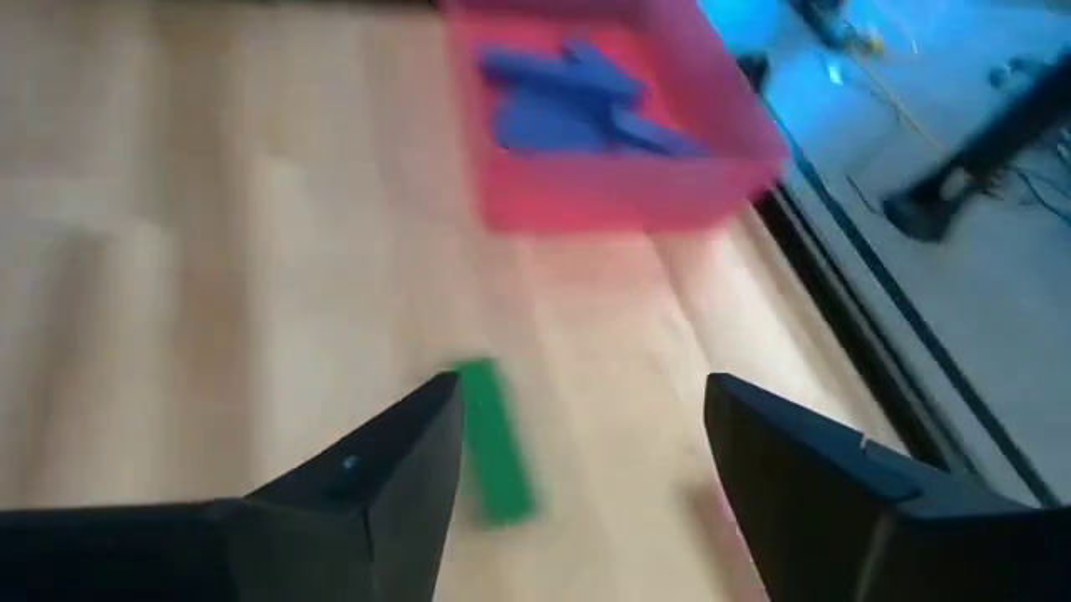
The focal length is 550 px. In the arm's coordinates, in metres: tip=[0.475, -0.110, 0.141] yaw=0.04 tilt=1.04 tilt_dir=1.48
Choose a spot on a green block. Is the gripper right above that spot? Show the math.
Green block: at (496, 459)
Spot straight below the gripper: (497, 564)
Gap right in the picture ≈ -0.004 m
Gap up in the picture ≈ 0.038 m
Picture right, in the arm's axes = (cos(yaw), sin(yaw)) = (cos(0.04), sin(0.04)) = (0.999, 0.040)
Picture up, in the arm's axes = (-sin(yaw), cos(yaw)) = (-0.040, 0.999)
Move = gap right · picture right + gap up · picture up = -0.004 · (0.999, 0.040) + 0.038 · (-0.040, 0.999) = (-0.006, 0.038) m
Target = tip + move = (0.475, -0.110) + (-0.006, 0.038) = (0.469, -0.072) m
Distance to move = √((-0.006)² + 0.038²) = 0.038 m
Lined up (within 0.02 m)? 0.038 ≥ 0.02, so no
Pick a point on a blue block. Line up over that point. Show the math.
Blue block: at (541, 126)
Spot straight below the gripper: (497, 564)
Gap right in the picture ≈ 0.011 m
Gap up in the picture ≈ 0.266 m
Picture right, in the arm's axes = (cos(yaw), sin(yaw)) = (cos(0.04), sin(0.04)) = (0.999, 0.040)
Picture up, in the arm's axes = (-sin(yaw), cos(yaw)) = (-0.040, 0.999)
Move = gap right · picture right + gap up · picture up = 0.011 · (0.999, 0.040) + 0.266 · (-0.040, 0.999) = (0.000, 0.266) m
Target = tip + move = (0.475, -0.110) + (0.000, 0.266) = (0.475, 0.156) m
Distance to move = √(0.000² + 0.266²) = 0.266 m
Lined up to begin with (within 0.02 m)? 0.266 ≥ 0.02, so no
